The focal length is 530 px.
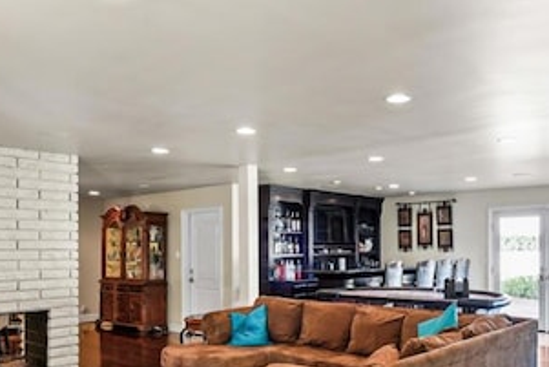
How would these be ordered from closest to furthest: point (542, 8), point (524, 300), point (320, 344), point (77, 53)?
point (542, 8) → point (77, 53) → point (320, 344) → point (524, 300)

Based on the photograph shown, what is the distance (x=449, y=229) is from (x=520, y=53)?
290 inches

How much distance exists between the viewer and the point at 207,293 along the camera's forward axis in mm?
8691

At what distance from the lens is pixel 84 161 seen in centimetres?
651

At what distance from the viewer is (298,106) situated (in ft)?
12.7

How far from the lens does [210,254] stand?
8701mm

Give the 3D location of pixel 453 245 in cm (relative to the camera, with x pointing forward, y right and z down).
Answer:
(952, 336, 117)

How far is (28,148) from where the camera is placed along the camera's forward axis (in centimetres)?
574

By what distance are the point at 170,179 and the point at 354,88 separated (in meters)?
5.06

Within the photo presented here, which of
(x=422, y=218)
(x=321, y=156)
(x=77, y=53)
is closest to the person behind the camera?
(x=77, y=53)

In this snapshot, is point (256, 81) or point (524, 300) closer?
point (256, 81)

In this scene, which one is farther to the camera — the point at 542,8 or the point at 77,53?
the point at 77,53

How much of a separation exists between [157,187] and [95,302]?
3368 millimetres

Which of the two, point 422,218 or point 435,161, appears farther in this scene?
point 422,218

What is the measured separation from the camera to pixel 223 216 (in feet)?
27.8

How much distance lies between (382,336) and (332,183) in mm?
4221

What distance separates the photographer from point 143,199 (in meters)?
10.0

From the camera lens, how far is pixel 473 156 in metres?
5.75

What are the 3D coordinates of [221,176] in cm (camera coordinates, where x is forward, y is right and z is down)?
(752, -70, -7)

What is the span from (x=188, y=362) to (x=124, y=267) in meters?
5.18

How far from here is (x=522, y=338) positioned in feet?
12.4

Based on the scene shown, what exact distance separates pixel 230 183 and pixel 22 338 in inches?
137

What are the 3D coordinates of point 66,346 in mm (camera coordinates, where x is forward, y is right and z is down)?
(5810, -2228, 1784)
